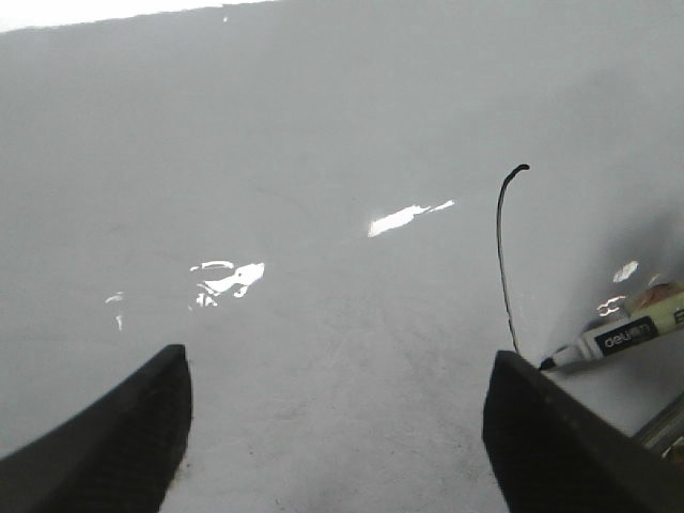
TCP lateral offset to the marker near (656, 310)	Right: 163 millimeters
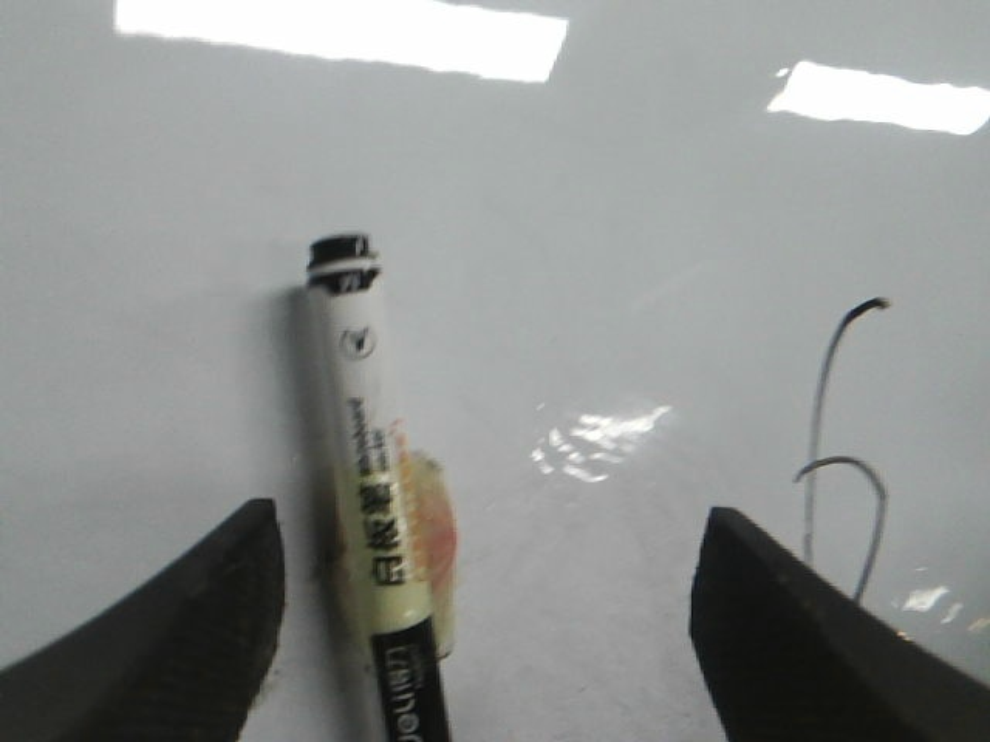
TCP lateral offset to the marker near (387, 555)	Left: 21 millimeters
